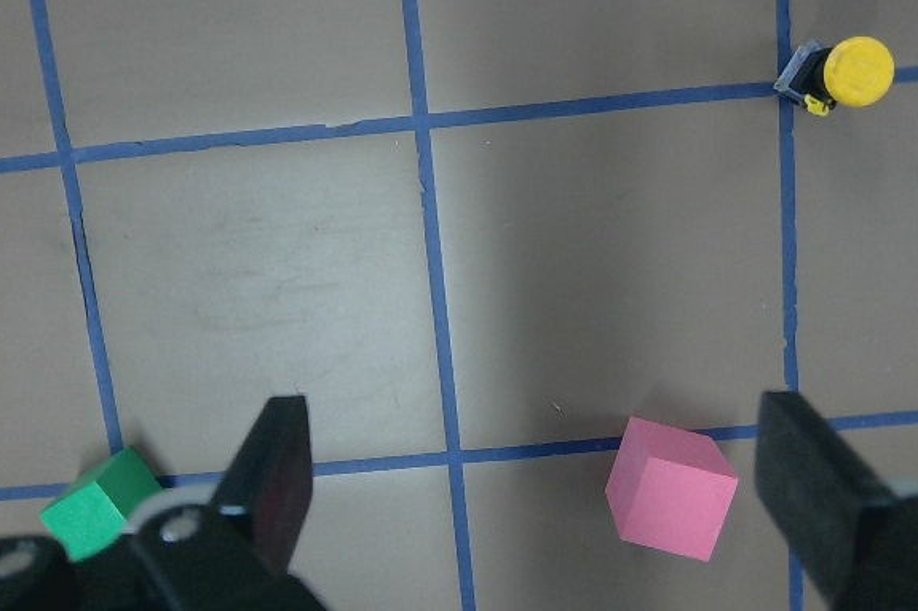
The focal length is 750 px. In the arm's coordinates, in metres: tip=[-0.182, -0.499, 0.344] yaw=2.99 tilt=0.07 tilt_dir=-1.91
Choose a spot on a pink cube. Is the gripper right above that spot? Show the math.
Pink cube: at (669, 492)
Where the gripper would land: (502, 210)
Offset right in the image ≈ 0.102 m
Offset up in the image ≈ -0.172 m
Image right, in the arm's axes = (cos(yaw), sin(yaw)) = (cos(2.99), sin(2.99)) = (-0.989, 0.151)
Image up, in the arm's axes = (-sin(yaw), cos(yaw)) = (-0.151, -0.989)
Move = offset right × image right + offset up × image up = 0.102 × (-0.989, 0.151) + (-0.172) × (-0.151, -0.989) = (-0.075, 0.186) m
Target = tip + move = (-0.182, -0.499) + (-0.075, 0.186) = (-0.257, -0.313) m
Length of the move = √((-0.075)² + 0.186²) = 0.201 m
Lined up (within 0.02 m)? 0.201 ≥ 0.02, so no
